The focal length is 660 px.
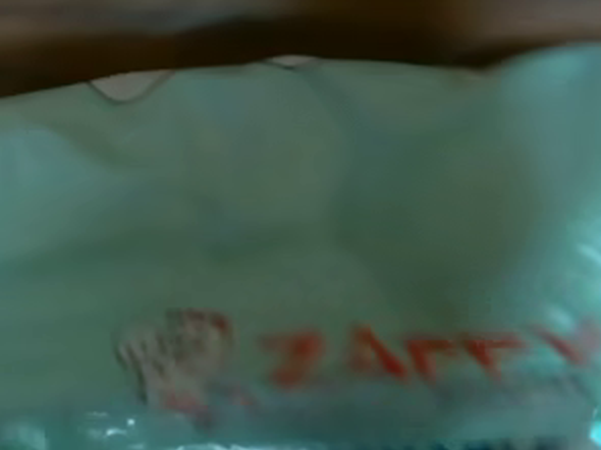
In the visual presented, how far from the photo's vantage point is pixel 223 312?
0.076m

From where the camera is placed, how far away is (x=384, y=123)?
3.15 inches

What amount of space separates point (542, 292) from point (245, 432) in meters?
0.038

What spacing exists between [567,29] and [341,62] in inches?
1.10

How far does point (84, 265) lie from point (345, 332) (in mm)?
32

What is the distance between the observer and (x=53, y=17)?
87 millimetres

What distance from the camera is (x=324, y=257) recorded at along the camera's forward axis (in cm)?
7.7

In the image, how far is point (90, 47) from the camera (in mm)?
89

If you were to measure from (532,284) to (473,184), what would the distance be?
0.013 meters

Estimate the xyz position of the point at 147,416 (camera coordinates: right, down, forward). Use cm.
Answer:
(-1.8, 2.2, 7.5)

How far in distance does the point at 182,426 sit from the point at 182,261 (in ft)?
0.063

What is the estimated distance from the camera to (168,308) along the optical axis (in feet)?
0.249

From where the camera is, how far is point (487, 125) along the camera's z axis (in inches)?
3.18

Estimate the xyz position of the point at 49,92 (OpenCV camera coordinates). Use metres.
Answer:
(-0.033, -0.017, 0.084)

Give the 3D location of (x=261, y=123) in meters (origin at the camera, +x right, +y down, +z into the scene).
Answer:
(-0.005, -0.012, 0.079)

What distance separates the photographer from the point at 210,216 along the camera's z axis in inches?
3.07

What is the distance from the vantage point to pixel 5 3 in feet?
0.285
